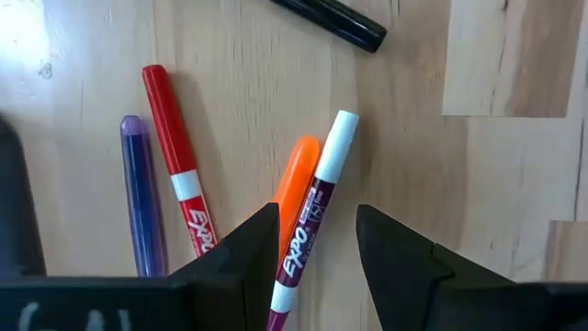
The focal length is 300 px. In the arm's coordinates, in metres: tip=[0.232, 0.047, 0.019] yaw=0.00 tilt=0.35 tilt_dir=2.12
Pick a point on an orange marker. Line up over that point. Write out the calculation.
Orange marker: pixel (290, 194)
Spot straight below the gripper: (326, 214)
Error right in the image ≈ -0.015 m
Error up in the image ≈ 0.008 m
Image right, in the arm's axes = (cos(yaw), sin(yaw)) = (cos(0.00), sin(0.00)) = (1.000, 0.000)
Image up, in the arm's axes = (-sin(yaw), cos(yaw)) = (0.000, 1.000)
Move = error right × image right + error up × image up = -0.015 × (1.000, 0.000) + 0.008 × (0.000, 1.000) = (-0.015, 0.008) m
Target = tip + move = (0.232, 0.047) + (-0.015, 0.008) = (0.217, 0.055) m
Distance to move = √((-0.015)² + 0.008²) = 0.017 m
Lined up to begin with (within 0.02 m)? 0.017 < 0.02, so yes
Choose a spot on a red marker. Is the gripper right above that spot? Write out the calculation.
Red marker: pixel (180, 161)
Spot straight below the gripper: (326, 214)
Error right in the image ≈ -0.063 m
Error up in the image ≈ 0.022 m
Image right, in the arm's axes = (cos(yaw), sin(yaw)) = (cos(0.00), sin(0.00)) = (1.000, 0.000)
Image up, in the arm's axes = (-sin(yaw), cos(yaw)) = (0.000, 1.000)
Move = error right × image right + error up × image up = -0.063 × (1.000, 0.000) + 0.022 × (0.000, 1.000) = (-0.063, 0.022) m
Target = tip + move = (0.232, 0.047) + (-0.063, 0.022) = (0.169, 0.069) m
Distance to move = √((-0.063)² + 0.022²) = 0.067 m
Lined up (within 0.02 m)? 0.067 ≥ 0.02, so no
